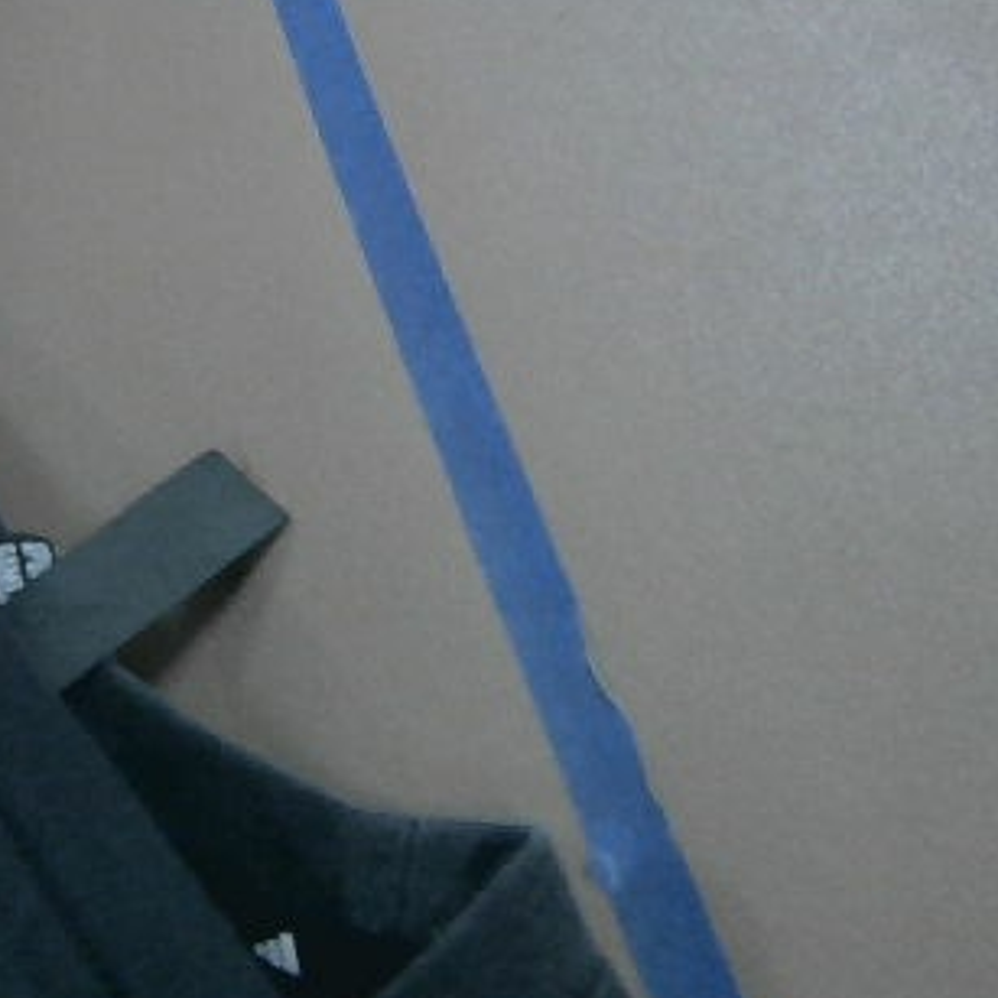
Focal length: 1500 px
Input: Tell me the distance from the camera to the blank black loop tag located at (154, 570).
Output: 20.6 centimeters
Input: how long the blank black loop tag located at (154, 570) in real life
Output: 3.7 centimeters
